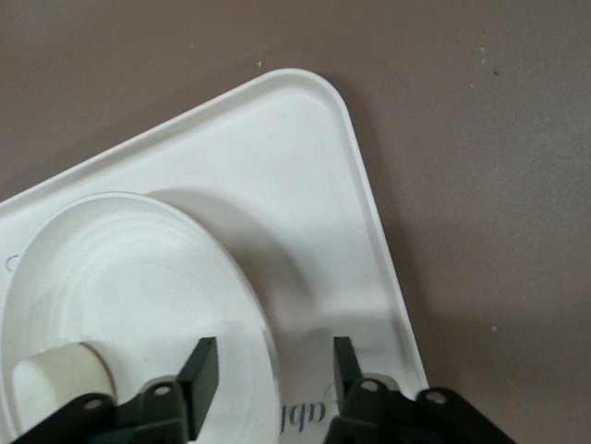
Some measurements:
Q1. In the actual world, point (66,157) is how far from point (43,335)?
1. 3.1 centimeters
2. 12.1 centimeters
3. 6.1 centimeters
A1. 2

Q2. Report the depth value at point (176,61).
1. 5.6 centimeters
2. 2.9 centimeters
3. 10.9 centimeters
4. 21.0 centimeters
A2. 4

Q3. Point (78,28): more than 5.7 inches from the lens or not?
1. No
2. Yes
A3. 2

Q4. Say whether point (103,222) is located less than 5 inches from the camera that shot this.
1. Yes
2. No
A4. 2

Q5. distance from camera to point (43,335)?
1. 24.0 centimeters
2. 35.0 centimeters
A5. 1

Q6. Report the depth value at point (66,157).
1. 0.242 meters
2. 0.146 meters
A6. 1

